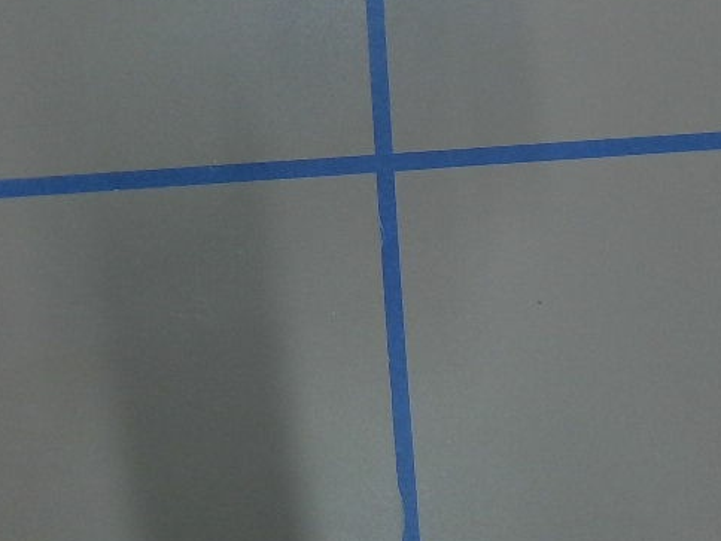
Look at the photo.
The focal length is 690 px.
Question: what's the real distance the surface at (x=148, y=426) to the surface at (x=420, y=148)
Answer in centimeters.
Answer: The direct distance between the surface at (x=148, y=426) and the surface at (x=420, y=148) works out to 22.0 cm.

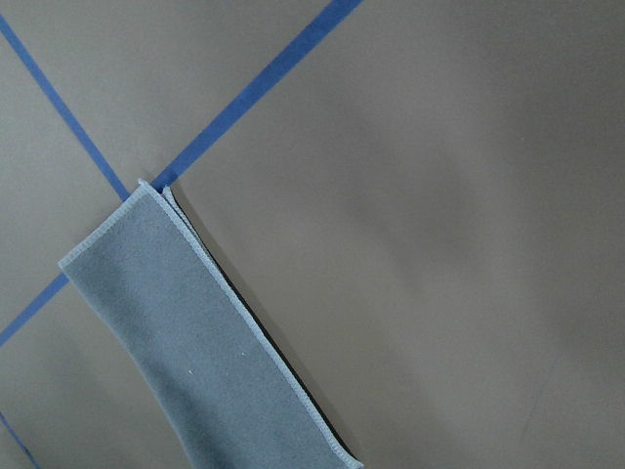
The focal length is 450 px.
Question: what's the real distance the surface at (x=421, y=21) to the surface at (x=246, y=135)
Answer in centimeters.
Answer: The direct distance between the surface at (x=421, y=21) and the surface at (x=246, y=135) works out to 11.4 cm.

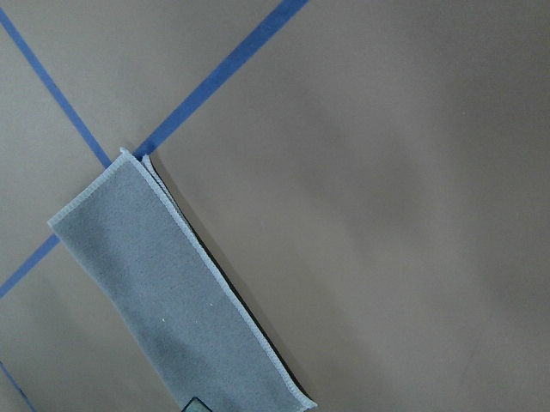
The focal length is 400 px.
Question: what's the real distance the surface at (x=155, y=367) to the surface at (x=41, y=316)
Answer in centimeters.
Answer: The direct distance between the surface at (x=155, y=367) and the surface at (x=41, y=316) works out to 15.7 cm.

